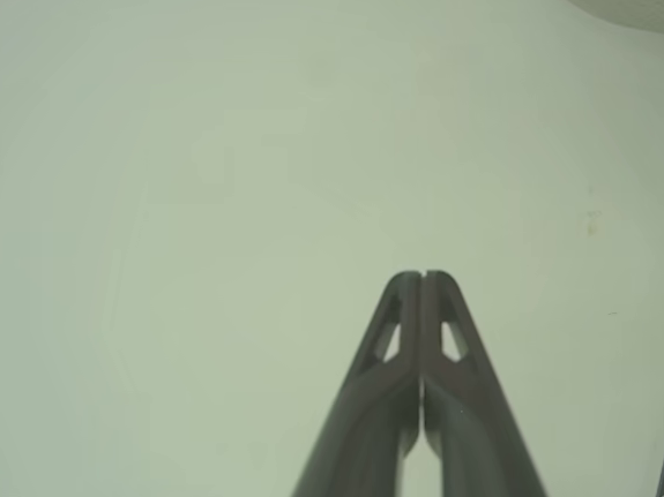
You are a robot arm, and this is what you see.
What's the distance to the point at x=420, y=20 from the camera position? about 21.2 inches
From this vantage point, how far off is the point at x=467, y=88? about 22.2 inches
Depth estimate for the point at x=67, y=235, please. about 24.8 inches
What is the direct line distance between the point at x=67, y=235 and the point at x=223, y=187? about 6.5 inches
How far does the camera sit from the point at x=103, y=412? about 28.6 inches
How far back from the lens is the point at x=69, y=474? about 30.2 inches
